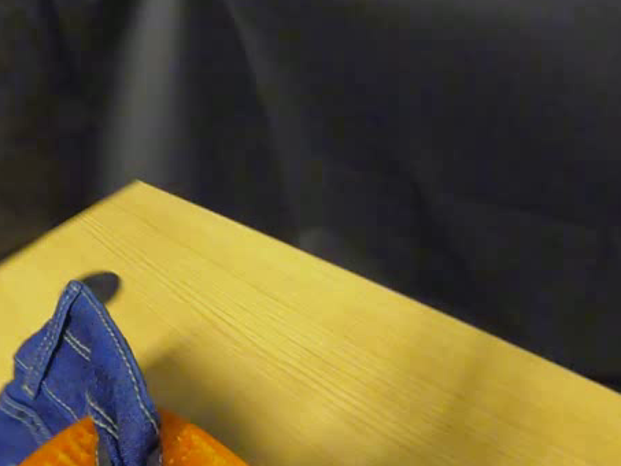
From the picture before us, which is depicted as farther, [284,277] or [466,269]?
[466,269]

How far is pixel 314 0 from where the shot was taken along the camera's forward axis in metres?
0.505

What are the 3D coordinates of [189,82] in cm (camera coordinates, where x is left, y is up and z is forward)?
(14.6, 22.5, 53.1)

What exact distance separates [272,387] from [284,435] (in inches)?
1.50

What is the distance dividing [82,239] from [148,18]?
1.045 feet

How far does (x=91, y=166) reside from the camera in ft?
1.476

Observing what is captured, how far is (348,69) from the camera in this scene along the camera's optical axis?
0.566 m

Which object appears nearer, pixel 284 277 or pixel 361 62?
pixel 284 277

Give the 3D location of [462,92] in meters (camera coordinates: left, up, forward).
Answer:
(-0.219, 0.198, 0.535)

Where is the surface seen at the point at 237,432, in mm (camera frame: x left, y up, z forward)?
(31, -127, 224)

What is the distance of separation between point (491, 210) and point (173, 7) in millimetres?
537

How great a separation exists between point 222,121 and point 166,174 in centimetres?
12.8

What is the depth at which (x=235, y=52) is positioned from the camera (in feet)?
1.893

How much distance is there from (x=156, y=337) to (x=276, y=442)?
12.7cm

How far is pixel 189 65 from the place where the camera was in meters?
0.522

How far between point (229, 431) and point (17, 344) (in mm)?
199

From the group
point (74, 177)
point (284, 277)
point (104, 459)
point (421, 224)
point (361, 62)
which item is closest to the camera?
point (104, 459)

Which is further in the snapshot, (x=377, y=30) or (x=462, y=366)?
(x=377, y=30)

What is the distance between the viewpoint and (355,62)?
556mm

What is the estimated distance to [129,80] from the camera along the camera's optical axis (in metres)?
0.460

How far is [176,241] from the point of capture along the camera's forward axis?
1.290 feet

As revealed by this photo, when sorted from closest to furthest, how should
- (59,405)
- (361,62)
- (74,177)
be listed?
(59,405) < (74,177) < (361,62)

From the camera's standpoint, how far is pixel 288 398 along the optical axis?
0.809 feet
